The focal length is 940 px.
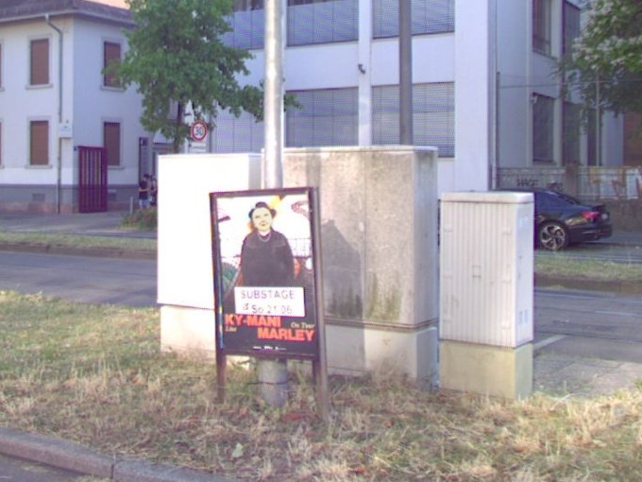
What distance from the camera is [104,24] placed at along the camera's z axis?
123ft

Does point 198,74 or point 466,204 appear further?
point 198,74

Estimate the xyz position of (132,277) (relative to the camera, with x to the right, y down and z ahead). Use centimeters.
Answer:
(-302, 57, 1495)

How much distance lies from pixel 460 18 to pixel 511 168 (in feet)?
16.4

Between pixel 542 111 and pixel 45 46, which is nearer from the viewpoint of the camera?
pixel 542 111

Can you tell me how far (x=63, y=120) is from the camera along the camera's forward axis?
119 feet

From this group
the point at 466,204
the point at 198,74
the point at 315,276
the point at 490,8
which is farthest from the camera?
the point at 490,8

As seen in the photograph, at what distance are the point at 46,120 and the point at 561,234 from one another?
73.3ft

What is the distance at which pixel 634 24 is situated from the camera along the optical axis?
85.7ft

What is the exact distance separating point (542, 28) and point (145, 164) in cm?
1703

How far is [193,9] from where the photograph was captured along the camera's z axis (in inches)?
1019

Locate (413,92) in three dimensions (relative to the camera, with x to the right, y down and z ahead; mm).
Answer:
(1549, -2498, 16378)

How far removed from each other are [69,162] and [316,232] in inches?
1304

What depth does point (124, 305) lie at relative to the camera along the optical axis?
37.9 ft

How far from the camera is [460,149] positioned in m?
28.8

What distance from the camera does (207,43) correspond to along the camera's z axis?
1160 inches

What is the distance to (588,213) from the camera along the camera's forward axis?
2228cm

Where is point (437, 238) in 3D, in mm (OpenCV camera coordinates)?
(710, -25, 6044)

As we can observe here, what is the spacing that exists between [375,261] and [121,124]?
34.4 metres

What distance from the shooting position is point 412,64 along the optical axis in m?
16.4

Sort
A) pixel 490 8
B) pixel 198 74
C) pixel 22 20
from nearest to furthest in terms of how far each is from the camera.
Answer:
pixel 198 74
pixel 490 8
pixel 22 20

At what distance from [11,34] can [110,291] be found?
27.9 m

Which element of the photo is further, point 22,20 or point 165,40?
point 22,20
